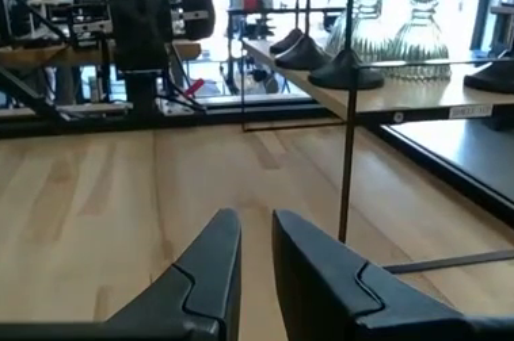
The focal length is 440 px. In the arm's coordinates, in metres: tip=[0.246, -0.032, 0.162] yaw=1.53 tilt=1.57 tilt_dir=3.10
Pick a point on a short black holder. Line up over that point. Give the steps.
Short black holder: pixel (503, 77)
Spot straight below the gripper: below the picture
Error right in the picture ≈ 0.225 m
Error up in the picture ≈ 0.274 m
Picture right, in the arm's axes = (cos(yaw), sin(yaw)) = (cos(1.53), sin(1.53)) = (0.041, 0.999)
Picture up, in the arm's axes = (-sin(yaw), cos(yaw)) = (-0.999, 0.041)
Move = error right · picture right + error up · picture up = 0.225 · (0.041, 0.999) + 0.274 · (-0.999, 0.041) = (-0.265, 0.236) m
Goal = tip + move = (0.246, -0.032) + (-0.265, 0.236) = (-0.019, 0.204) m
Distance to move = √((-0.265)² + 0.236²) = 0.355 m
Already lined up (within 0.02 m)? 0.355 ≥ 0.02, so no
